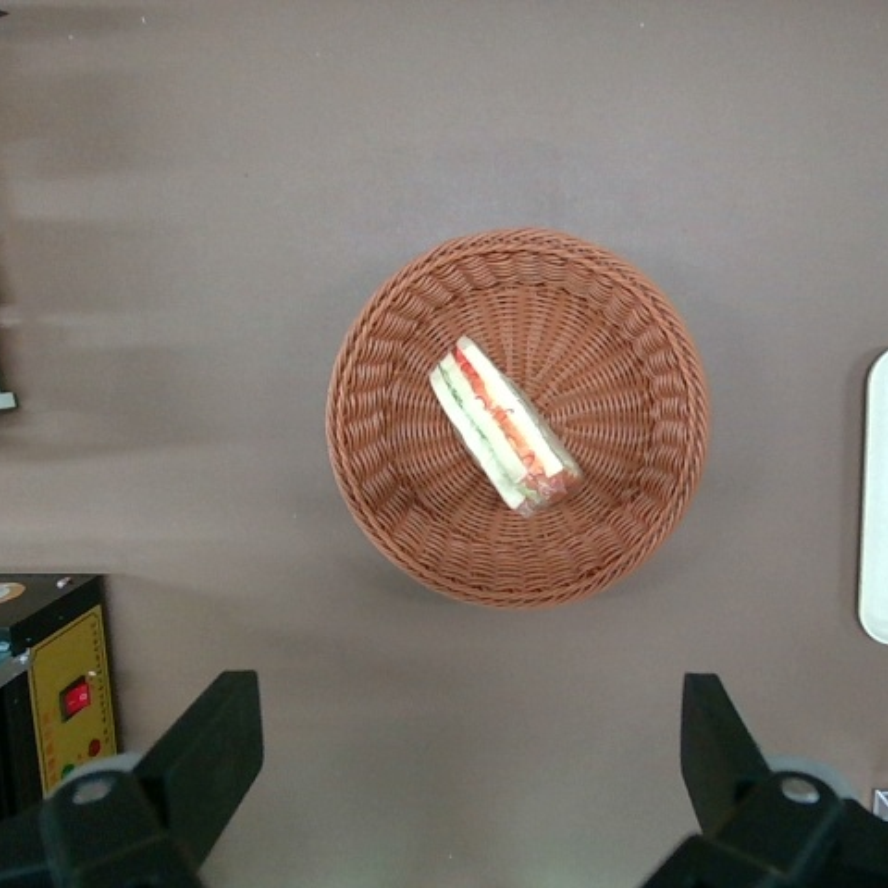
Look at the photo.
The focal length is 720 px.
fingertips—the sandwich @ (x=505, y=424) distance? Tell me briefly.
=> Around 350mm, I'd say.
